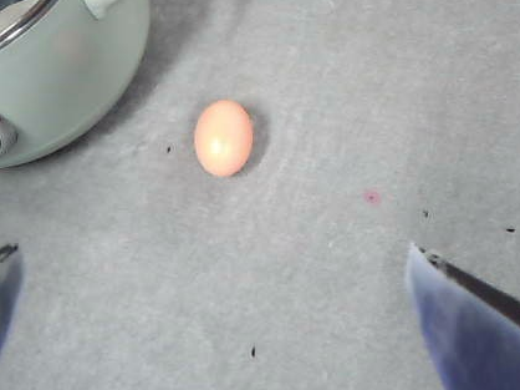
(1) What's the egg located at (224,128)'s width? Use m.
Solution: 0.041 m
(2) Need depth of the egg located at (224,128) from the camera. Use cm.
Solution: 39.4 cm
